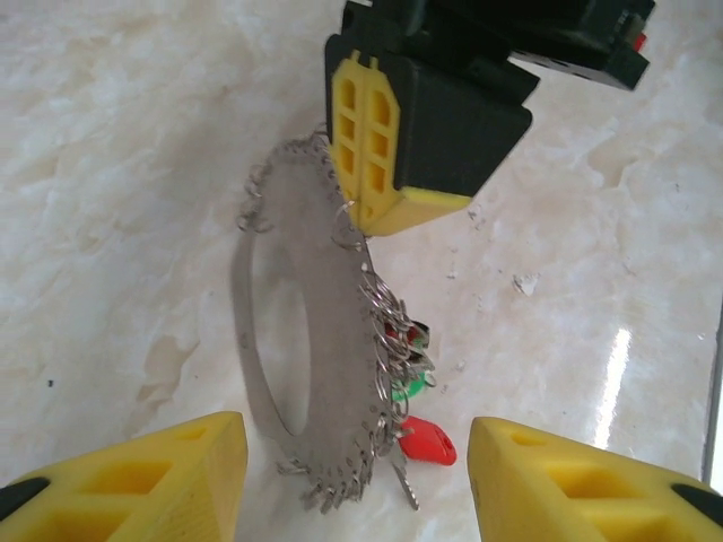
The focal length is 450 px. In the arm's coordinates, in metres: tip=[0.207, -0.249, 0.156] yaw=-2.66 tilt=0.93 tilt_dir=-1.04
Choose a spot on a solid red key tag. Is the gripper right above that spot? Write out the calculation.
Solid red key tag: pixel (426, 442)
Spot straight below the gripper: (371, 467)
Error right in the image ≈ 0.024 m
Error up in the image ≈ 0.014 m
Image right, in the arm's axes = (cos(yaw), sin(yaw)) = (cos(-2.66), sin(-2.66)) = (-0.886, -0.463)
Image up, in the arm's axes = (-sin(yaw), cos(yaw)) = (0.463, -0.886)
Move = error right × image right + error up × image up = 0.024 × (-0.886, -0.463) + 0.014 × (0.463, -0.886) = (-0.015, -0.024) m
Goal = tip + move = (0.207, -0.249) + (-0.015, -0.024) = (0.192, -0.273) m
Length of the move = √((-0.015)² + (-0.024)²) = 0.028 m
Lined up (within 0.02 m)? 0.028 ≥ 0.02, so no
